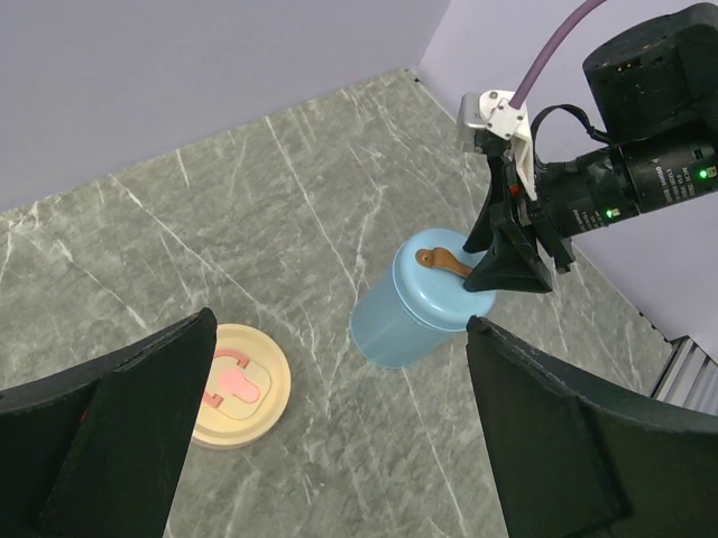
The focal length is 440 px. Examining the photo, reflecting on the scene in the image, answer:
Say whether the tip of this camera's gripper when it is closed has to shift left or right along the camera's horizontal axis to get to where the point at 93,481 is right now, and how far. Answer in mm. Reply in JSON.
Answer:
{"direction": "left", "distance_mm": 44}

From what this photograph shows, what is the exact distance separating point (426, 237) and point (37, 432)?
403mm

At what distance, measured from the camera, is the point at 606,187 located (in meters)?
0.309

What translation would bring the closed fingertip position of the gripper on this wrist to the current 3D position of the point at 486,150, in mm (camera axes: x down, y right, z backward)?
(-100, 94, -150)

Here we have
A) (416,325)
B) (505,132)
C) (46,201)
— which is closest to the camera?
(505,132)

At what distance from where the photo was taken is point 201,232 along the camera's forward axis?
54.8cm

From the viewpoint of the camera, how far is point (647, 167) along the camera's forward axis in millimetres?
293

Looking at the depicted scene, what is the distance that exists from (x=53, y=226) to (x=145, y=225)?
95 millimetres

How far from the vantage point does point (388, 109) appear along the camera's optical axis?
2.546 ft

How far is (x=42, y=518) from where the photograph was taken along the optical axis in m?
0.072

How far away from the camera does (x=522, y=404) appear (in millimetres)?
100

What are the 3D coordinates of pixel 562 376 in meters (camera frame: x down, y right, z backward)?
(0.022, 0.044, -0.093)

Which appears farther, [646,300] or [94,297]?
[646,300]

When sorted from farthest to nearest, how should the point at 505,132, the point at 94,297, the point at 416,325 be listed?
the point at 94,297 → the point at 416,325 → the point at 505,132

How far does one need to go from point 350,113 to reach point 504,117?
19.41 inches

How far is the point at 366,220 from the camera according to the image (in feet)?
2.112

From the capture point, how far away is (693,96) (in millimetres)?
264

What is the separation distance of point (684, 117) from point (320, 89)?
22.12 inches

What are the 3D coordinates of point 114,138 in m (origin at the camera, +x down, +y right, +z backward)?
(-0.158, -0.286, -0.514)

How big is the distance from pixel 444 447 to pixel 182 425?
463 mm

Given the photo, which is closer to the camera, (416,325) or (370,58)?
(416,325)

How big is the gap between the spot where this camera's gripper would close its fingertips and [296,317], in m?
0.397

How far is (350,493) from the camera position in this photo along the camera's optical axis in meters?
0.467

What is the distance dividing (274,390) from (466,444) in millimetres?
257

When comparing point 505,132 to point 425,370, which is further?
point 425,370

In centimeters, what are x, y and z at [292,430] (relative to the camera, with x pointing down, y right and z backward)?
(17.3, -7.1, -47.7)

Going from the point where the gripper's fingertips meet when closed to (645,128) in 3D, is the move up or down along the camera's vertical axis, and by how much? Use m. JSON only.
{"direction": "up", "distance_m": 0.112}
